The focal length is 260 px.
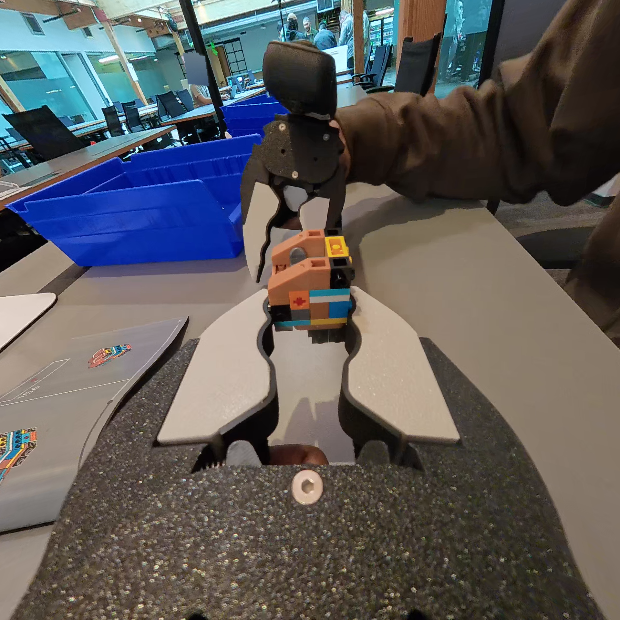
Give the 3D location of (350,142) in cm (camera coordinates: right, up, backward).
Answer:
(4.4, 18.1, -28.1)

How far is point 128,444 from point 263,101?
1074 mm

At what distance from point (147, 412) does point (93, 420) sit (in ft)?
0.43

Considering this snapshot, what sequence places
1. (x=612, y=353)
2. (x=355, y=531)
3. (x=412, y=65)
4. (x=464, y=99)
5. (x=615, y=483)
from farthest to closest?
(x=412, y=65) → (x=464, y=99) → (x=612, y=353) → (x=615, y=483) → (x=355, y=531)

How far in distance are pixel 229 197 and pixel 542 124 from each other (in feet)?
1.44

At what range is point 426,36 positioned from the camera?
3.976ft

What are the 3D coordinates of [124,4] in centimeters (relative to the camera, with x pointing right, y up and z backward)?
(-348.2, 574.7, -489.1)

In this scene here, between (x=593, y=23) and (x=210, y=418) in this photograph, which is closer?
(x=210, y=418)

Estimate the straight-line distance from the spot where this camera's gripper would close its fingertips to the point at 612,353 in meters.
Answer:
0.21

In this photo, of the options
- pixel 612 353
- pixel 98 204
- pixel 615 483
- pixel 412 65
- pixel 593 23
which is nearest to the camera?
pixel 615 483

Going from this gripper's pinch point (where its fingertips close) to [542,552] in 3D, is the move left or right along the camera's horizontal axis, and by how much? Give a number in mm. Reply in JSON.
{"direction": "right", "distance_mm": 41}

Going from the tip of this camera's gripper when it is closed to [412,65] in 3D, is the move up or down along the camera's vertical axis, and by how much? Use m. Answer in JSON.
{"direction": "up", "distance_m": 0.787}

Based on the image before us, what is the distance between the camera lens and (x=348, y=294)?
0.335ft

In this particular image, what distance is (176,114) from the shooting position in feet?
13.14

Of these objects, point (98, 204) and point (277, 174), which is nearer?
point (277, 174)

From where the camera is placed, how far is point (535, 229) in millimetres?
1574

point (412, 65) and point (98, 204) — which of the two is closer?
point (98, 204)

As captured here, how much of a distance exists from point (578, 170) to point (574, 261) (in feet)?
0.53

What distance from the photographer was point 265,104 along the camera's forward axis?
2.272 ft

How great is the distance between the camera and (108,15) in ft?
16.35

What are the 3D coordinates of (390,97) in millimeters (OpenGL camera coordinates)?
(90, 238, -292)

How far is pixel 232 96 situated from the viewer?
4512 millimetres

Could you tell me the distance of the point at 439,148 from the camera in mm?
290

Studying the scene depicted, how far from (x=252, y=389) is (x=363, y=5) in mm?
6180

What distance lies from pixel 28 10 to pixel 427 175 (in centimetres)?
845.2

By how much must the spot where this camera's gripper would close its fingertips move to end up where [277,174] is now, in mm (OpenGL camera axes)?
(-29, 114, -93)

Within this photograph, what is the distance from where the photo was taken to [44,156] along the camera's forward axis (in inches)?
85.60
